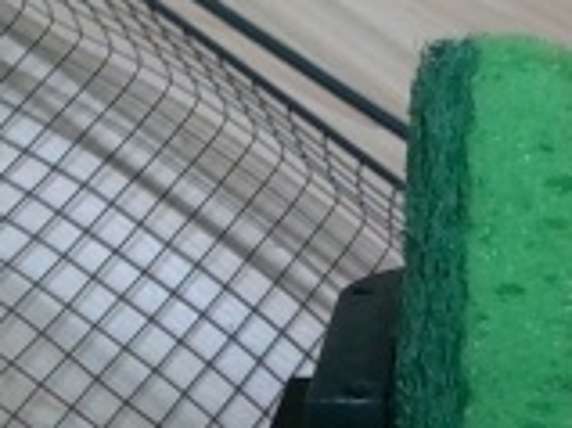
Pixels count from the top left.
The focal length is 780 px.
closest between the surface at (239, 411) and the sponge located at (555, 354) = The sponge located at (555, 354).
